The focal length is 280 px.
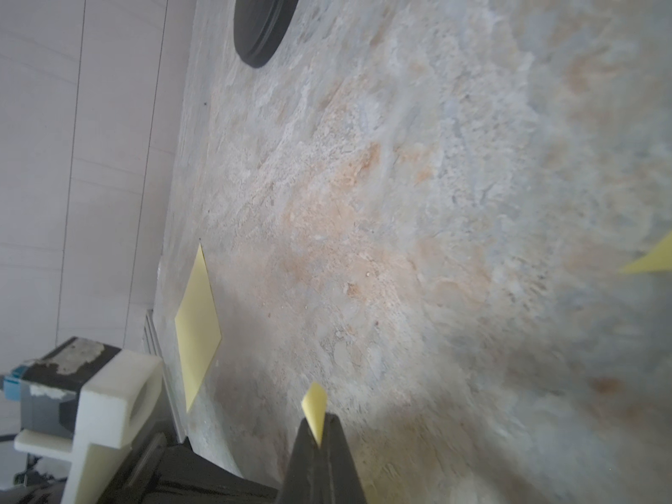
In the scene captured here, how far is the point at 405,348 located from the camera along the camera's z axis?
4.77 inches

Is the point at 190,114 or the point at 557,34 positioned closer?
the point at 557,34

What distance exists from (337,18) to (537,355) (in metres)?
0.204

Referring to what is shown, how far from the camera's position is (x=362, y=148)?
0.514ft

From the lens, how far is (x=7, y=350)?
525 millimetres

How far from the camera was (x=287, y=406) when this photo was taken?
180mm

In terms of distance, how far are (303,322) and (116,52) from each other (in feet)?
2.289

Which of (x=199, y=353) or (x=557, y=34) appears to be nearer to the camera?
(x=557, y=34)

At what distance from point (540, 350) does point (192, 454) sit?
0.207 meters

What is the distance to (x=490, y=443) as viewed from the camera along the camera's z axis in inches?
3.66

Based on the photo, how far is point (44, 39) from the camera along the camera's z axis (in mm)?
491

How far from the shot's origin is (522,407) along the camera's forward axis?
0.290ft

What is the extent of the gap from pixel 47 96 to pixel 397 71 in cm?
69.9

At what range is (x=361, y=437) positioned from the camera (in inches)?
5.18

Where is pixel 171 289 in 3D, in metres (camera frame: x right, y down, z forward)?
(-0.296, 0.063, 0.485)

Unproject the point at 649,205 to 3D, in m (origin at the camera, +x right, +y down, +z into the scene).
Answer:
(0.077, -0.011, 0.076)

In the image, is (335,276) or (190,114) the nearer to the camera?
(335,276)

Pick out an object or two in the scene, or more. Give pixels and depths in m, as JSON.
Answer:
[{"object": "paper", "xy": [316, 404], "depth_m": 0.092}]
